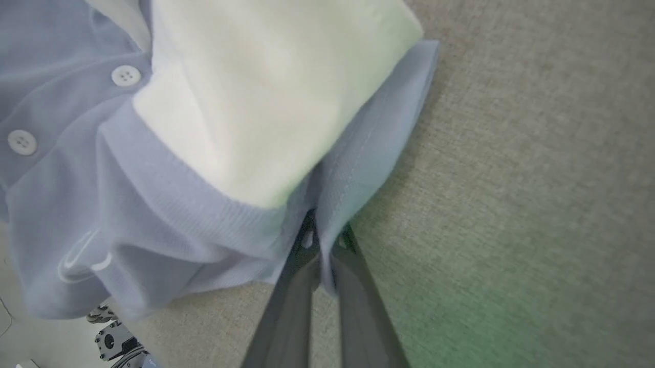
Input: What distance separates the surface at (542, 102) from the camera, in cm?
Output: 8.2 cm.
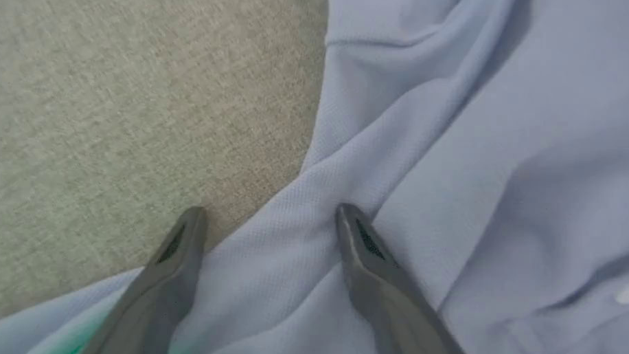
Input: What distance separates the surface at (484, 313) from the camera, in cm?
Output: 10.2 cm.
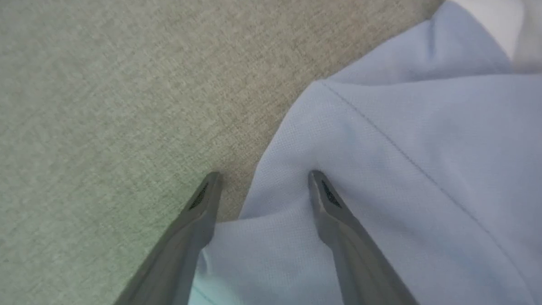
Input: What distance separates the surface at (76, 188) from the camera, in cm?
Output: 10.3 cm.
